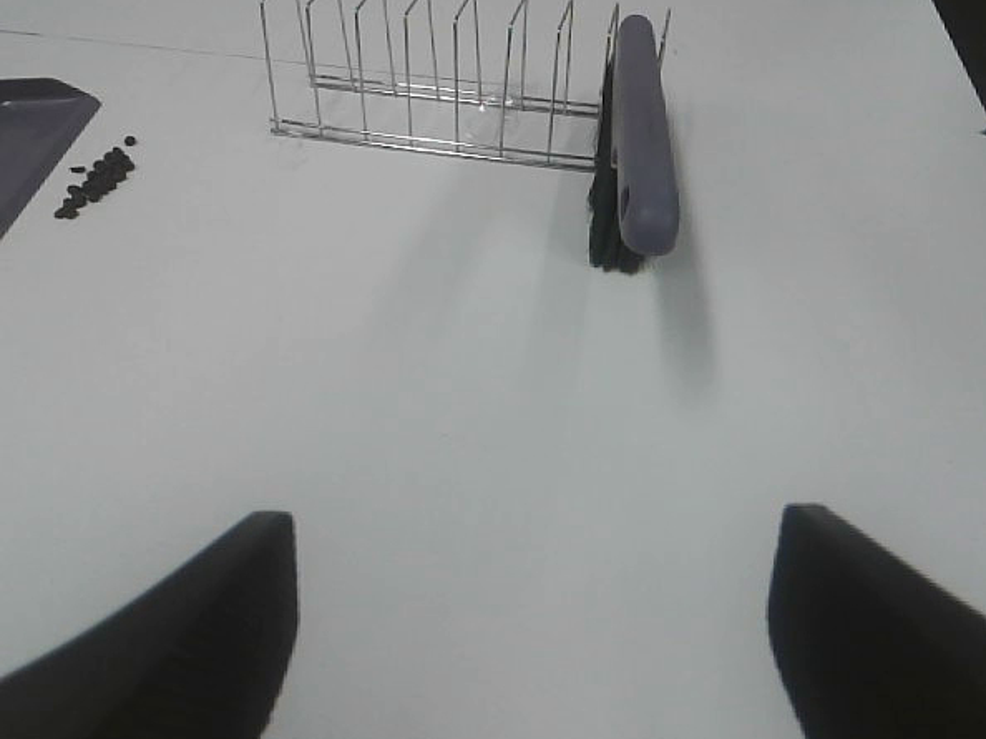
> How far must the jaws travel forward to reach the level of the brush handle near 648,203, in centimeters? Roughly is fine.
29 cm
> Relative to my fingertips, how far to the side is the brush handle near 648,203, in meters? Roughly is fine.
0.06 m to the right
